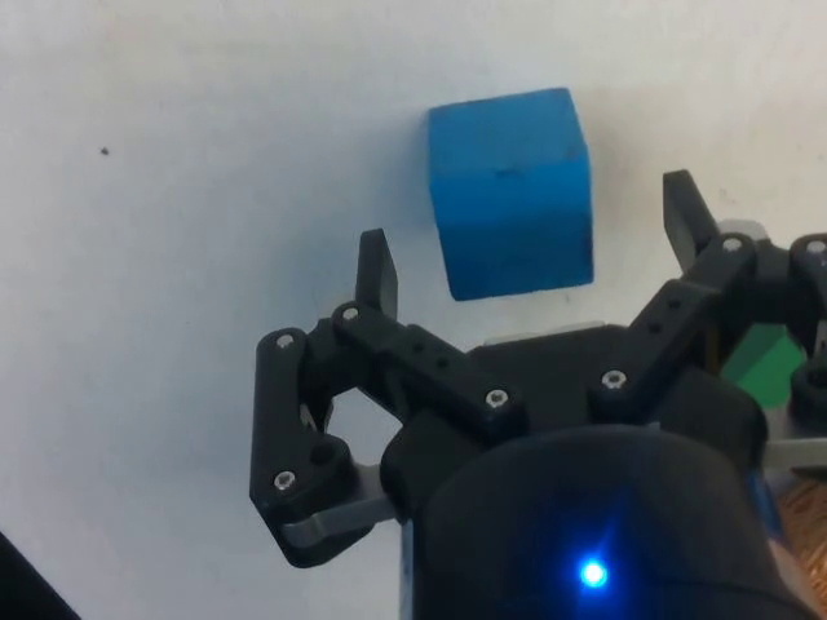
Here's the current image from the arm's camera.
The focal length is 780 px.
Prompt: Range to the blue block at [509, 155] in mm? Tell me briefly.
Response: 242mm from the camera.

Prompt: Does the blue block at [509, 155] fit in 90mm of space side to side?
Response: Yes.

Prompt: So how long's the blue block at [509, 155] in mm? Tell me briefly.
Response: 68mm, roughly.

